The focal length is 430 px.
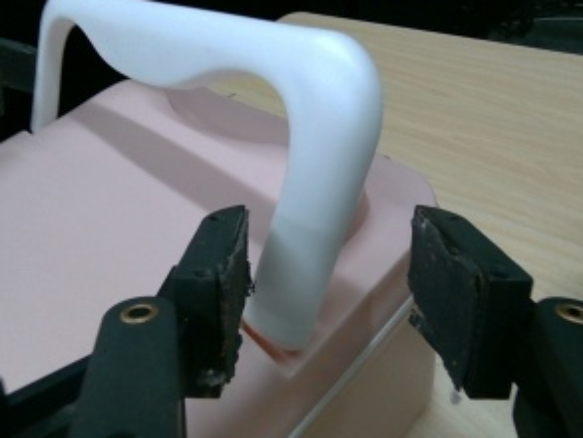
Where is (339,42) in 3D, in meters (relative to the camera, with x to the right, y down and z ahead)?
(0.009, -0.034, 0.082)

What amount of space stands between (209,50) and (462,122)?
0.327m

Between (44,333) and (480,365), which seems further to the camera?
(44,333)

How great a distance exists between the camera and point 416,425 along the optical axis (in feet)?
0.755

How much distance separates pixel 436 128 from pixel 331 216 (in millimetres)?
341

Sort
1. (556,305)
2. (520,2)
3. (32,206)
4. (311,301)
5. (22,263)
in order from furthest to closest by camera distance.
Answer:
(520,2) > (32,206) > (22,263) > (311,301) > (556,305)

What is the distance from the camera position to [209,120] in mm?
213

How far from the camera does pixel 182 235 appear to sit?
0.541 feet

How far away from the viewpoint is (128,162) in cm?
20.1

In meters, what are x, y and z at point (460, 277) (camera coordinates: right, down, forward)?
(0.030, 0.011, 0.078)

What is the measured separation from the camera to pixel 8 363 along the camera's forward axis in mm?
125

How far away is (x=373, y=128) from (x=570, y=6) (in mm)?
2075

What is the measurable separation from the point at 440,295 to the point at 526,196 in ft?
0.897

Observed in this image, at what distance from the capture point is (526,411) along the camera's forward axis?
7.2 centimetres

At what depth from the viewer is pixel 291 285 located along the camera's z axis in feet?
0.314

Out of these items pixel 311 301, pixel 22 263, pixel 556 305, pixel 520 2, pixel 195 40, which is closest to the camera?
pixel 556 305

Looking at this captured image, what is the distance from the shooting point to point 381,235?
0.489 feet

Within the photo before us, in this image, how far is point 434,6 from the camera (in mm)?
1483

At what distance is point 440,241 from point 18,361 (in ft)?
0.396

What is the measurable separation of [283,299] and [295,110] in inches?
1.64

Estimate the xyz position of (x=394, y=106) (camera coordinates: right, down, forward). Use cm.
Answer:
(10.4, -11.3, 43.2)

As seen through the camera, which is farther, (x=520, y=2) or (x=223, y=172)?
(x=520, y=2)

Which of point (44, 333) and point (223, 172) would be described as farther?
point (223, 172)
